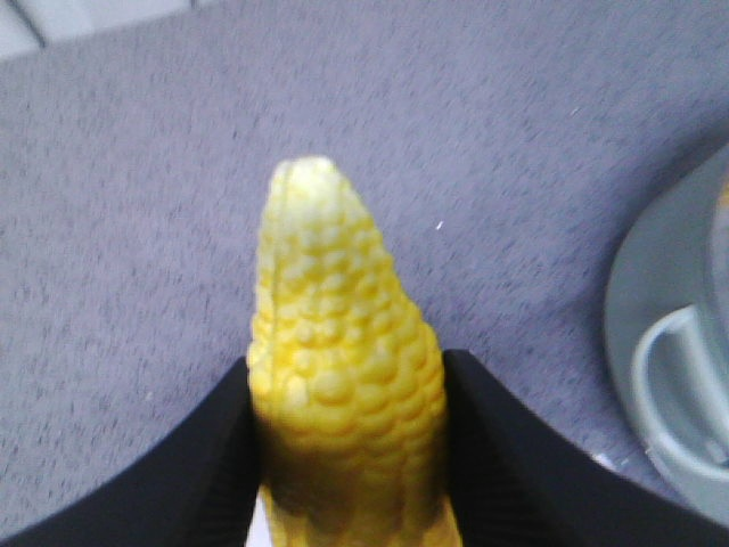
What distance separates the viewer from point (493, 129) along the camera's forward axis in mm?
414

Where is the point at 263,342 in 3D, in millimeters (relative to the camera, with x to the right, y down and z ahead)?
(-17, 18, 111)

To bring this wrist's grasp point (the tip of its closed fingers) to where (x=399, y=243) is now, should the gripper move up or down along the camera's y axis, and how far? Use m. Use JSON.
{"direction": "up", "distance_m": 0.036}

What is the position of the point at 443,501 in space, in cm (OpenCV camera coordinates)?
(1.9, 5.1, 11.7)

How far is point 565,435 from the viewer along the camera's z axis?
13.44 inches

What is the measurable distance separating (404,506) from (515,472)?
0.128 ft

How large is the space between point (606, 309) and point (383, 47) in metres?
0.254

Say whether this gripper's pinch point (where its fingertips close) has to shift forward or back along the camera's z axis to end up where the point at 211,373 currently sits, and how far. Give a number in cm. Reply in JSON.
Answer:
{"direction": "forward", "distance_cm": 24.0}

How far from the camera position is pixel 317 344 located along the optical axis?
4.28 inches

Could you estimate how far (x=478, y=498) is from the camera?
0.094 m

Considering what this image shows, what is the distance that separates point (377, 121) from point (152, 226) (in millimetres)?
178

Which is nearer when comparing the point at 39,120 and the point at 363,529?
the point at 363,529

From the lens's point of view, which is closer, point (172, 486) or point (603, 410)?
point (172, 486)

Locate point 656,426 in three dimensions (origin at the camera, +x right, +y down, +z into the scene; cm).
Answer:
(12.0, 6.8, 22.4)

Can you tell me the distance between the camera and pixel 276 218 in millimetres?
104

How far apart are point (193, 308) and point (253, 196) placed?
8.8 centimetres

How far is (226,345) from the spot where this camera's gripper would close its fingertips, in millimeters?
260

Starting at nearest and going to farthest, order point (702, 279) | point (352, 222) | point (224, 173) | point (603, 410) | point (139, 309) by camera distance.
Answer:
point (352, 222) → point (702, 279) → point (603, 410) → point (139, 309) → point (224, 173)

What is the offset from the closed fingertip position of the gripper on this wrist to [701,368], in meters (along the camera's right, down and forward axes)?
(0.144, 0.018, 0.115)

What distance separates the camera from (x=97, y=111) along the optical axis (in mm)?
432

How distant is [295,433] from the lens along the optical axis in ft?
0.355

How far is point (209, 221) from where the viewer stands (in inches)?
15.63

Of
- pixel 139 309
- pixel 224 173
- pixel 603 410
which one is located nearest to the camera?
pixel 603 410

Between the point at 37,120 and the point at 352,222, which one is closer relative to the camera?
the point at 352,222

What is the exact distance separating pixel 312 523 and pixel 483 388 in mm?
43

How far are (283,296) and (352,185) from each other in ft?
0.985

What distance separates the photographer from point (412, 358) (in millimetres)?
107
